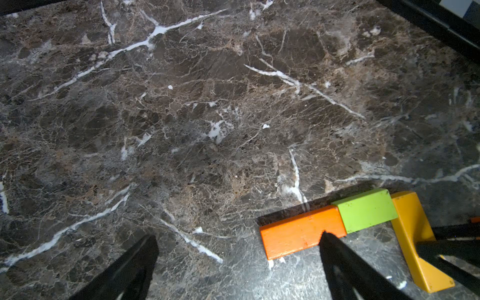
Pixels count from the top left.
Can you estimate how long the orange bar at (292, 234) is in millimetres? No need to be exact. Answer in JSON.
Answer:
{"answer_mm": 88}
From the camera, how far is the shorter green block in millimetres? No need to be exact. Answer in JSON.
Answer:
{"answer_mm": 183}
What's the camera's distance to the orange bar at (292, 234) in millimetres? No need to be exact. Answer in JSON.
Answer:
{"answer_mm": 180}
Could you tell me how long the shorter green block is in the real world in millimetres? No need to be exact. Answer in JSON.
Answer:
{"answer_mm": 59}
